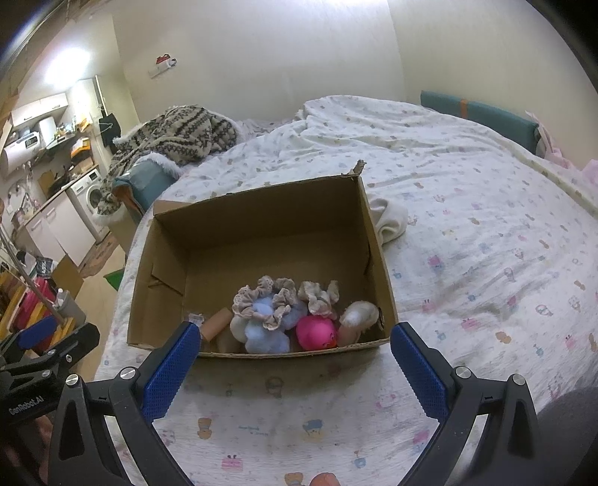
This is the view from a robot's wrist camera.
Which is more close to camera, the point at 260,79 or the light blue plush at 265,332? The light blue plush at 265,332.
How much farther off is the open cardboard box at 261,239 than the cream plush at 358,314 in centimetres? 12.7 cm.
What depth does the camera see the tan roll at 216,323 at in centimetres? 27.6 cm.
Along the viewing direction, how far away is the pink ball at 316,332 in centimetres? 23.6 cm.
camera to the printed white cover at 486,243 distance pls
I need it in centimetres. 28.7 cm.
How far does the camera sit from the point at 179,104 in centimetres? 123.9 cm.
